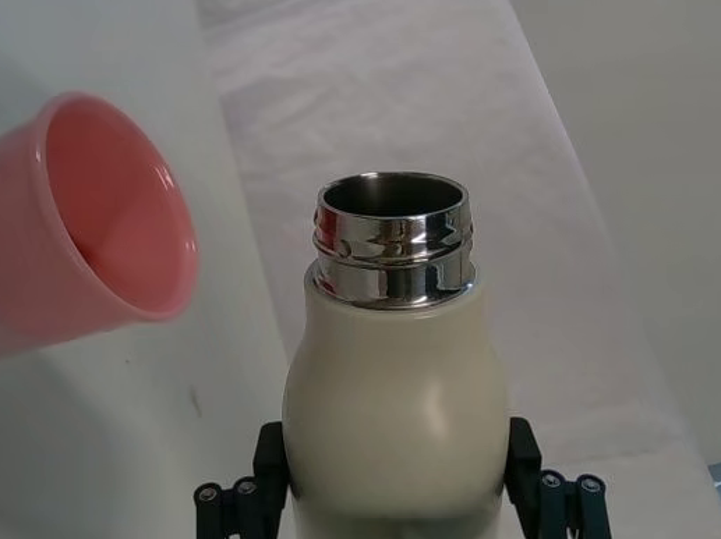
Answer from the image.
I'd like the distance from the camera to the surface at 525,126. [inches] 21.0 in
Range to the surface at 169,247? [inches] 7.2 in
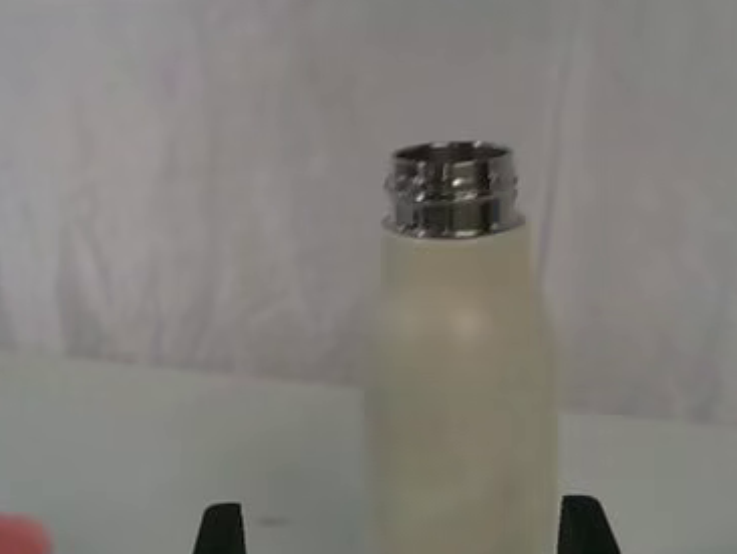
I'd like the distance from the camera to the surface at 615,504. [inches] 17.2 in
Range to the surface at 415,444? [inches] 9.5 in
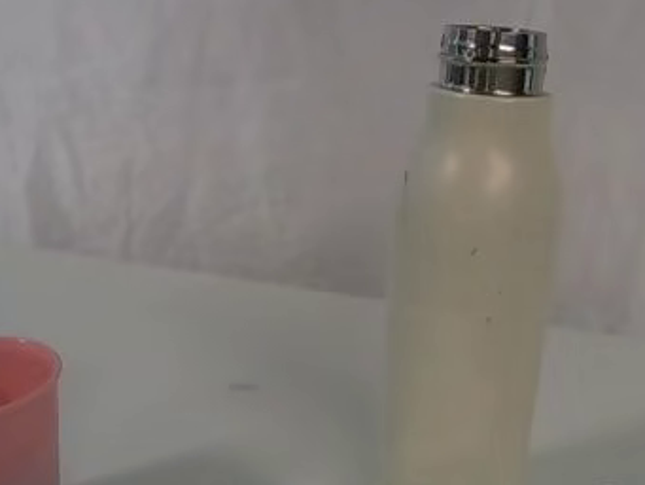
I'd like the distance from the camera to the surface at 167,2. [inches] 26.0 in
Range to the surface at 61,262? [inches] 26.3 in
